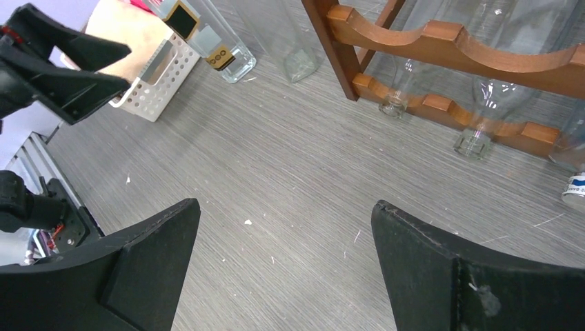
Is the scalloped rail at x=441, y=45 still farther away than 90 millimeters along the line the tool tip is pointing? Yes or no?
yes
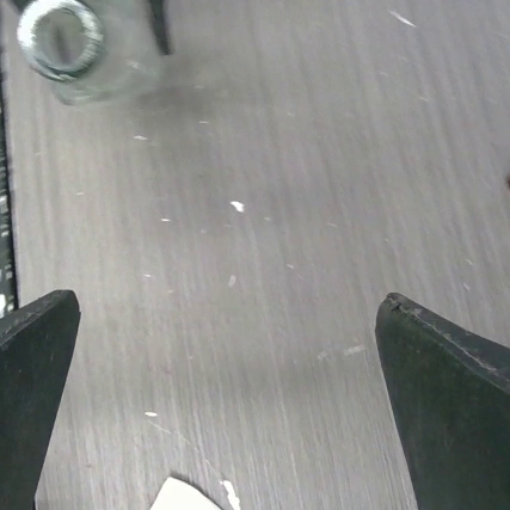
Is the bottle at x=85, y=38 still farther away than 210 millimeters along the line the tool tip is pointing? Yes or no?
no
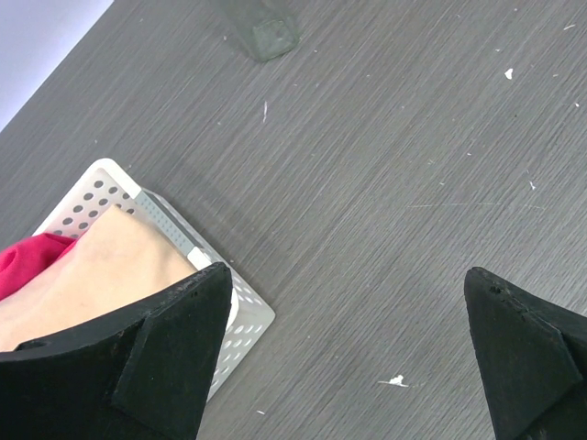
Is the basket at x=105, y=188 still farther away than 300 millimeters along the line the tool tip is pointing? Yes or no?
no
